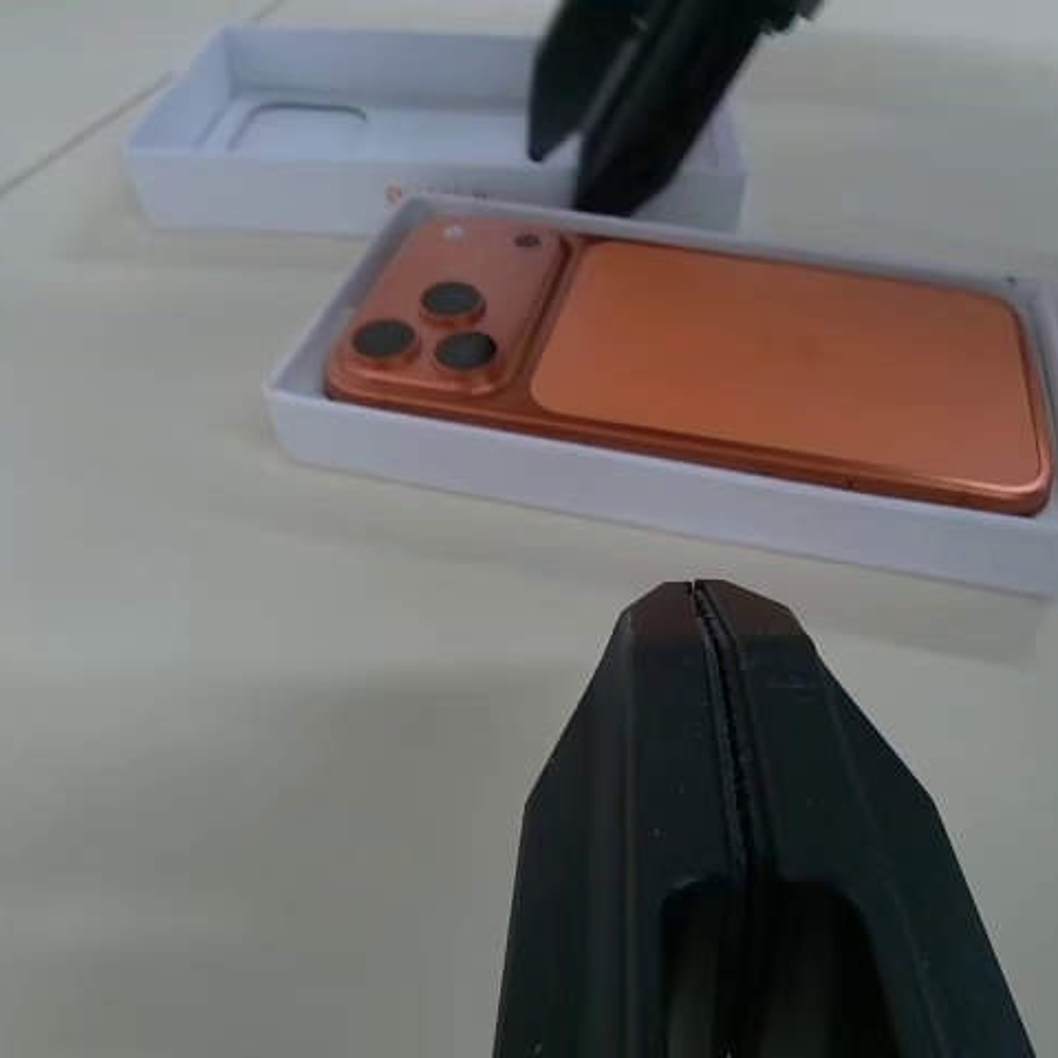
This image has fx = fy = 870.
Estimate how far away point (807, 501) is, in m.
0.18
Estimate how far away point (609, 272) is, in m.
0.22
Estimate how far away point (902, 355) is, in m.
0.20
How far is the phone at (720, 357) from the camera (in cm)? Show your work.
Real size ≈ 15.8 cm
Opposite edges: (365, 298), (1045, 411)
Apparent size = √((1045 − 365)² + (411 − 298)²) = 689 px
Depth = focal length × real size ÷ apparent size = 870 × 15.8 ÷ 689 = 20.0 cm
